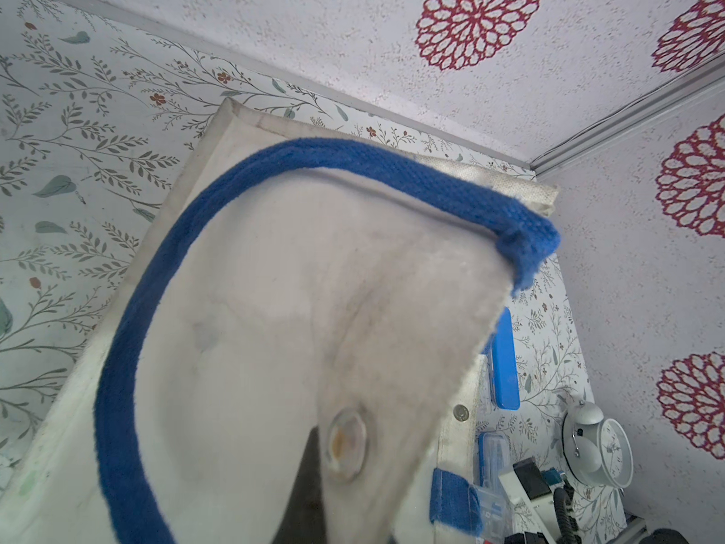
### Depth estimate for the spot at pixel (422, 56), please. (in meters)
Relative to the camera, the spot at pixel (422, 56) sits at a depth of 0.490m.

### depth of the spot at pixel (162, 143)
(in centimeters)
From the lens, the spot at pixel (162, 143) is about 31.7cm away.

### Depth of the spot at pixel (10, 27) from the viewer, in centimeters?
Relative to the camera, the spot at pixel (10, 27) sits at a depth of 26.6cm.

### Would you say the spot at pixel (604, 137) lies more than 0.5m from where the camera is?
Yes.

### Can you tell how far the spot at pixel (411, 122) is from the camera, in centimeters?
The spot at pixel (411, 122) sits 55.9cm from the camera.

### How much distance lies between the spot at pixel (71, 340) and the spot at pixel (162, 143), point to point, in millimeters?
The distance separating the spot at pixel (71, 340) and the spot at pixel (162, 143) is roughly 206mm.

